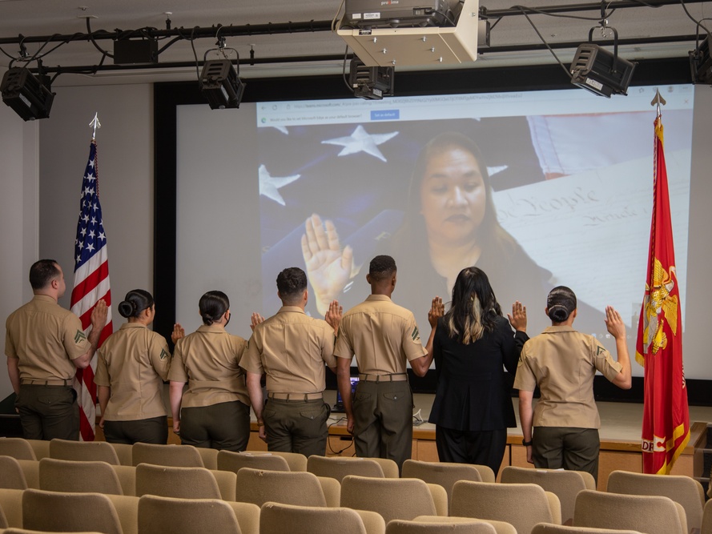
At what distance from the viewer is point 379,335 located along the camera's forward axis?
5.26 meters

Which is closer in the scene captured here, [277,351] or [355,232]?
[277,351]

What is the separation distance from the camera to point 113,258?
941 cm

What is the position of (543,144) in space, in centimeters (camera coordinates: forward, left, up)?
(822, -178, 116)

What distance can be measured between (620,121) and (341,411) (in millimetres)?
3709

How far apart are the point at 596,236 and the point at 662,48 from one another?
177cm

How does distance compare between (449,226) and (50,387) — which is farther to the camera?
(449,226)

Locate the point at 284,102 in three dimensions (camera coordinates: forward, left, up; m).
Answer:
(8.92, 0.74, 1.70)

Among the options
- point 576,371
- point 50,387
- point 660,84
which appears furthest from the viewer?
point 660,84

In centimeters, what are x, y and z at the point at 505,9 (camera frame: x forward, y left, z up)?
(702, -122, 210)

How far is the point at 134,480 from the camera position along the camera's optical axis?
401cm

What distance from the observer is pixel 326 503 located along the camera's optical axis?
3823 millimetres

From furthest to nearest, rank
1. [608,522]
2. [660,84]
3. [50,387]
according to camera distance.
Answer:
1. [660,84]
2. [50,387]
3. [608,522]

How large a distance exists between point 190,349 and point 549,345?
7.18ft

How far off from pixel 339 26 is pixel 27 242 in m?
5.88

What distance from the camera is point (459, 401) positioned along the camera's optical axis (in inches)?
199

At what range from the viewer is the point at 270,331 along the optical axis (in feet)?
17.3

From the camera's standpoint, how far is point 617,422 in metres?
7.10

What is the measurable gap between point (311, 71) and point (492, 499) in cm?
623

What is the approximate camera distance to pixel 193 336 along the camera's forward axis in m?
5.42

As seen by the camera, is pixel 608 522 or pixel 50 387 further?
pixel 50 387

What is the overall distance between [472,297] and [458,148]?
3.73 meters

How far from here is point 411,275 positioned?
8572mm
